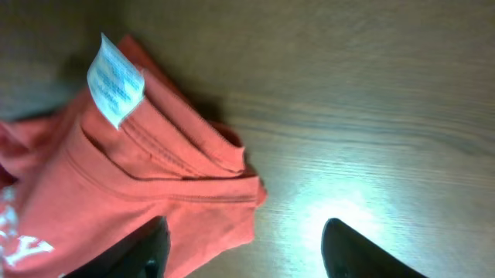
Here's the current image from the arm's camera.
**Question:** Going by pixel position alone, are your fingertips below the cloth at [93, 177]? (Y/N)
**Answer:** Y.

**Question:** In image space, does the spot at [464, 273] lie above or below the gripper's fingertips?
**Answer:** Below.

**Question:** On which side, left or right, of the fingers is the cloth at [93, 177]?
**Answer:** Left.

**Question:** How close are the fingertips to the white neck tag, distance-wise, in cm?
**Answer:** 11.0 centimeters.

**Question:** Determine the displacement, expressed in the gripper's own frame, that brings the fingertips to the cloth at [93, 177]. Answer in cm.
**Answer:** Left by 10.0 centimeters, down by 2.0 centimeters, forward by 6.6 centimeters.

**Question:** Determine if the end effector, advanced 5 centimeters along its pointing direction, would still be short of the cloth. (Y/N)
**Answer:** Y.

